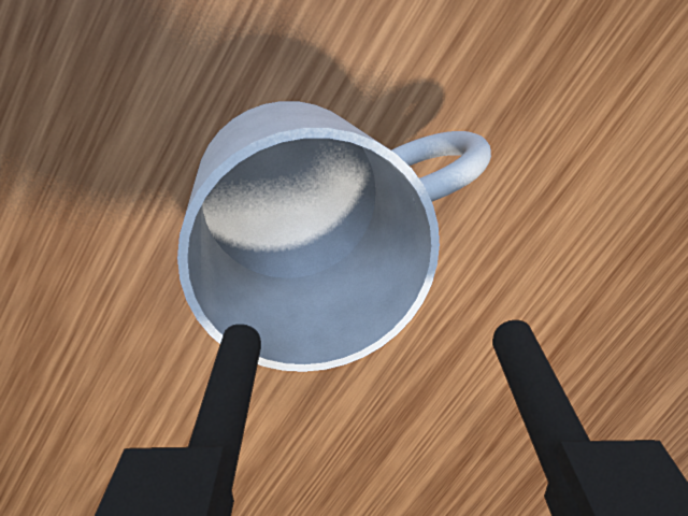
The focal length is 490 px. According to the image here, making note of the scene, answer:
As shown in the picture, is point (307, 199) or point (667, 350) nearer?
point (307, 199)

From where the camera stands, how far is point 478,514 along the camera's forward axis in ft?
1.181

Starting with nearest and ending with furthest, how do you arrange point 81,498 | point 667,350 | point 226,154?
point 226,154 → point 81,498 → point 667,350

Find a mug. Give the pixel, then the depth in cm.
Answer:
(315, 232), 24.4 cm

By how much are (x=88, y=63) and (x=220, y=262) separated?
0.097 m

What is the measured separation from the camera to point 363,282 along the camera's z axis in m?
0.222

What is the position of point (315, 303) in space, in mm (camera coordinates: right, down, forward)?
(-13, 21, 225)

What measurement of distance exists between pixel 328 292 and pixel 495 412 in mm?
164

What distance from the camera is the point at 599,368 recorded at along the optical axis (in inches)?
12.86

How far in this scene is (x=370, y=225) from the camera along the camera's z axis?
9.69 inches

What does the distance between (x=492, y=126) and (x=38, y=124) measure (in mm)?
206

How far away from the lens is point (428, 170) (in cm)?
24.8

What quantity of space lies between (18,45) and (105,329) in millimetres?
130

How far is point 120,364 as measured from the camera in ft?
0.837

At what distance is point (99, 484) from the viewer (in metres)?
0.282

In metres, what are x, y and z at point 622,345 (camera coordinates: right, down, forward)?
(0.183, 0.057, 0.323)

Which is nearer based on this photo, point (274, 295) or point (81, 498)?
point (274, 295)

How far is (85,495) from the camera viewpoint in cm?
28.3
